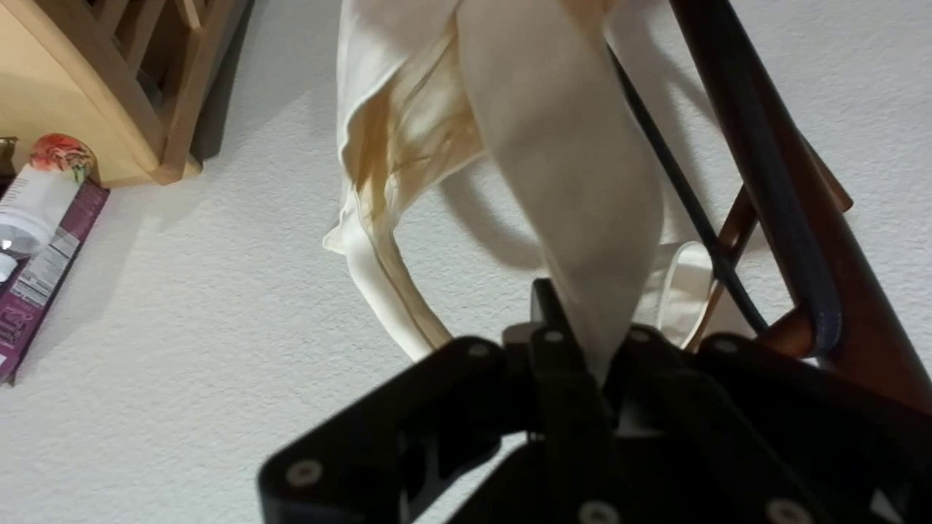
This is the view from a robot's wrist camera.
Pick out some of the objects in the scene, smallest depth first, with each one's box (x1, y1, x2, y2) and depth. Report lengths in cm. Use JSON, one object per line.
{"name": "light wooden crate", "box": [0, 0, 245, 187], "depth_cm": 57.6}
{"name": "white plastic bottle", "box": [0, 134, 95, 282], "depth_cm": 64.2}
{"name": "purple box", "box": [0, 180, 109, 384], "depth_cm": 65.5}

